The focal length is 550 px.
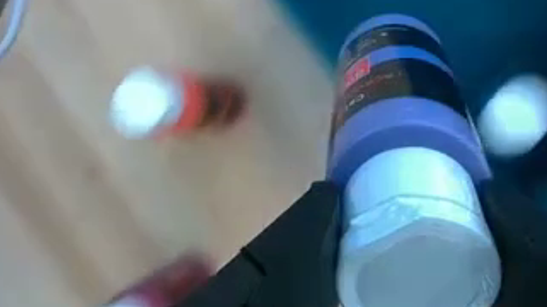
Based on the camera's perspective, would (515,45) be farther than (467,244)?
Yes

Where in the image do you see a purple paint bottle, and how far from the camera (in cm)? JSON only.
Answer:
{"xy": [403, 181], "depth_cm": 8.9}

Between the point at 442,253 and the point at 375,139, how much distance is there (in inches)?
1.01

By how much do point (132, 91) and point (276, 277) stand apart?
8.66 inches

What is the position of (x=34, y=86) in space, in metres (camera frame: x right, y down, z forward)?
(-0.161, -0.047, 0.411)

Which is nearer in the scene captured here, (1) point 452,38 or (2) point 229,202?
(1) point 452,38

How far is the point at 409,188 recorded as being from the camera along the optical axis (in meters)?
0.087

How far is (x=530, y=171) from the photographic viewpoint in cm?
30.9

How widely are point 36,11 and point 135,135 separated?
0.369ft

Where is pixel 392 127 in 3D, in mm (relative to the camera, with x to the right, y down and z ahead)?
(22, -5, 99)

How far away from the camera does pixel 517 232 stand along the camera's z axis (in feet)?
0.264

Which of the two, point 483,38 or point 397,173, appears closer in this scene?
point 397,173

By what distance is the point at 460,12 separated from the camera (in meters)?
0.315

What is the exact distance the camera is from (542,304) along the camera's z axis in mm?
74

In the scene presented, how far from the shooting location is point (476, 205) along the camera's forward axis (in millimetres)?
89

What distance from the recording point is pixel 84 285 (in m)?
0.410

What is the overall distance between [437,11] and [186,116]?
15.8 cm

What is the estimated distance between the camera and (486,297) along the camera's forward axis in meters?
0.087
